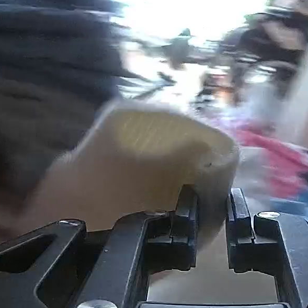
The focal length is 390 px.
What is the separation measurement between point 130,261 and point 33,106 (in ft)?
0.77

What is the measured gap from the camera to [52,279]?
7.8 centimetres

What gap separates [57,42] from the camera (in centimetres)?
28.7

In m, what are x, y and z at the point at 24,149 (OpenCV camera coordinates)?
(-0.103, -0.002, 0.299)

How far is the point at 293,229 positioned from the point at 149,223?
1.47 inches

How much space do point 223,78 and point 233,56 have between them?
167mm

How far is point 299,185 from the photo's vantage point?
684 mm

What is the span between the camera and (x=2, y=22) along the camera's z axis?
273mm

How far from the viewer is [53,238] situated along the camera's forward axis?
93 millimetres

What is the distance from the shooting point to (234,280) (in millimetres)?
398

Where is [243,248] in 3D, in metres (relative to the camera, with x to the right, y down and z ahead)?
(0.023, 0.025, 0.100)

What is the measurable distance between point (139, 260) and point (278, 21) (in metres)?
2.17

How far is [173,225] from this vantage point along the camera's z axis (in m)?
0.11

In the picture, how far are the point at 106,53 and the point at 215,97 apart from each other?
2111 mm

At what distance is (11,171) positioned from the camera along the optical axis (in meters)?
0.30

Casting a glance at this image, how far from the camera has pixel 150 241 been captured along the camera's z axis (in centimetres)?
10.0

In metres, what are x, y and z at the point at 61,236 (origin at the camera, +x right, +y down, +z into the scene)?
(-0.023, 0.020, 0.092)

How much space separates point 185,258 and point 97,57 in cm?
22.6
